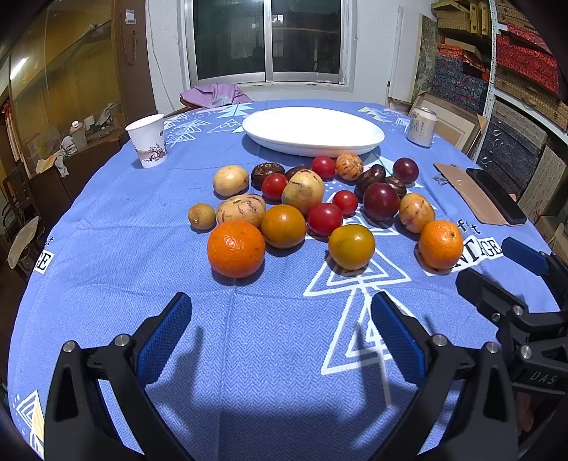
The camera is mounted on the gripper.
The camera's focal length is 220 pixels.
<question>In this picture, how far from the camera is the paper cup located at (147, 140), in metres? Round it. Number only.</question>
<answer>0.29</answer>
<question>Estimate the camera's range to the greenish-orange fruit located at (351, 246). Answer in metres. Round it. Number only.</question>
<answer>0.16</answer>
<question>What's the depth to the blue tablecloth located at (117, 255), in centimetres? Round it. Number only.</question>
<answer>18</answer>
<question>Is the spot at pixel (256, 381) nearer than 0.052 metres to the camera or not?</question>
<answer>no</answer>
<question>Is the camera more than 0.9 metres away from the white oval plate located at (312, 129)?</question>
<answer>no</answer>
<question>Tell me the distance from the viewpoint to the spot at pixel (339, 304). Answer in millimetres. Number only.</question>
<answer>149</answer>
